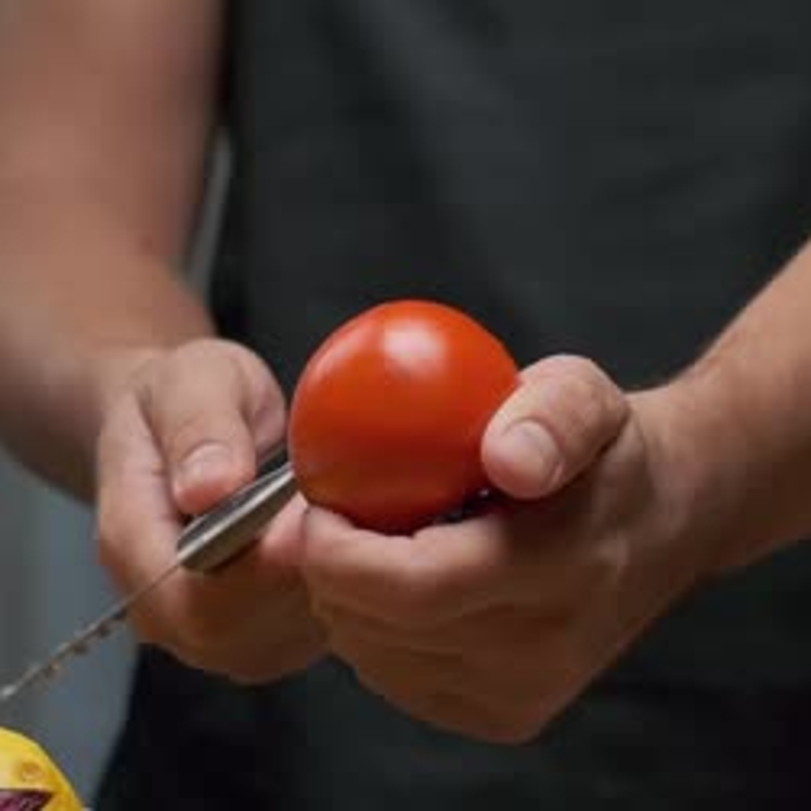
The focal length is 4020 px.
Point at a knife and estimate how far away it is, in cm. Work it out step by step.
Position in the image: (189, 554)
Edges: (1, 702), (292, 473)
Span in the image = sqrt((292 - 1)**2 + (702 - 473)**2) = 370 px
Actual span ~ 11.9 cm
Depth = focal length * actual span / span in the image = 4020 * 11.9 / 370 = 129.3 cm
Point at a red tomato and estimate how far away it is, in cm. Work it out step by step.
Position in the image: (399, 415)
Edges: (331, 508), (466, 318)
Span in the image = sqrt((466 - 331)**2 + (508 - 318)**2) = 233 px
Actual span ~ 7.2 cm
Depth = focal length * actual span / span in the image = 4020 * 7.2 / 233 = 124.2 cm
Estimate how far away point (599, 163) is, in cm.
173.7
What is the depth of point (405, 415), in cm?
123.1
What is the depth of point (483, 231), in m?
1.74
